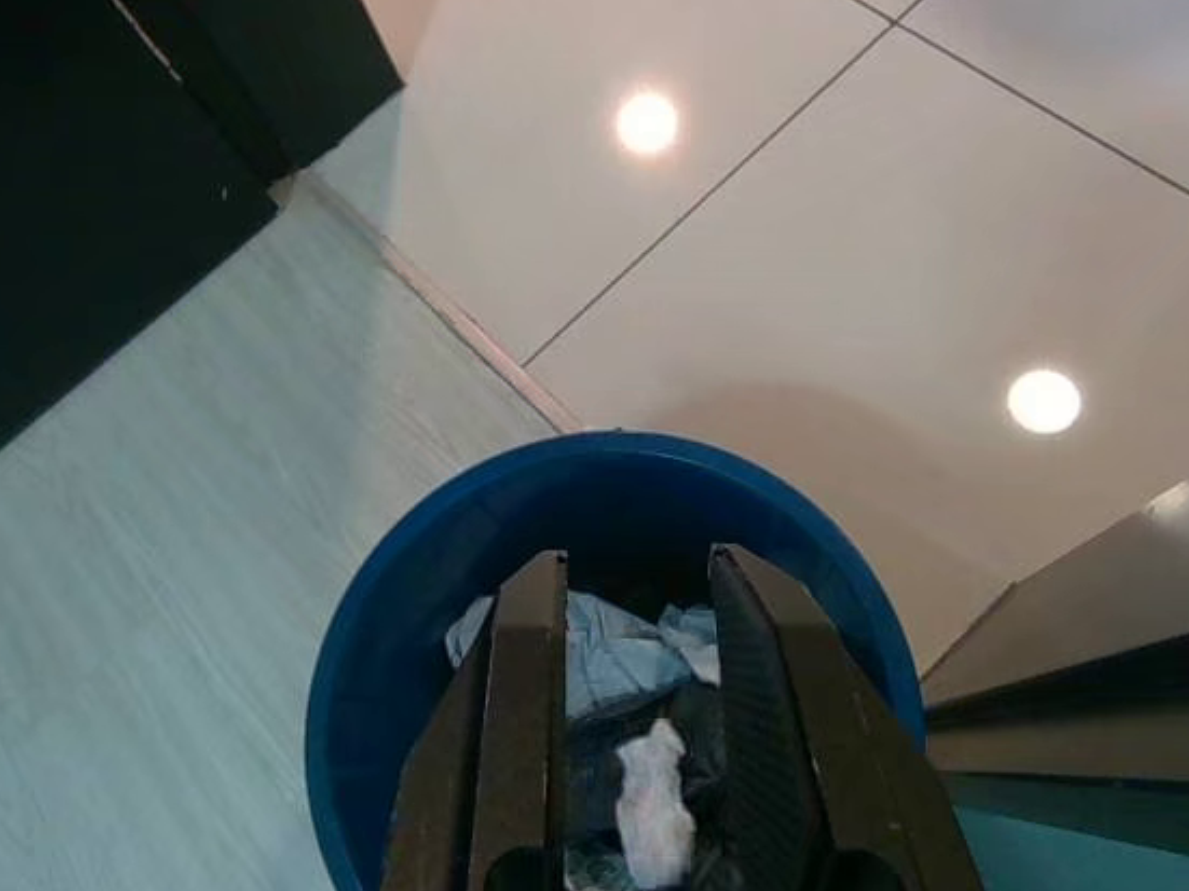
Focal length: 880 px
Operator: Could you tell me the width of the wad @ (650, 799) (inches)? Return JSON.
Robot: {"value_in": 1.4}
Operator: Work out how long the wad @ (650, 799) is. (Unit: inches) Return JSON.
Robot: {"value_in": 2.9}
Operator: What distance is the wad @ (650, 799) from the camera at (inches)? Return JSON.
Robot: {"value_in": 17.2}
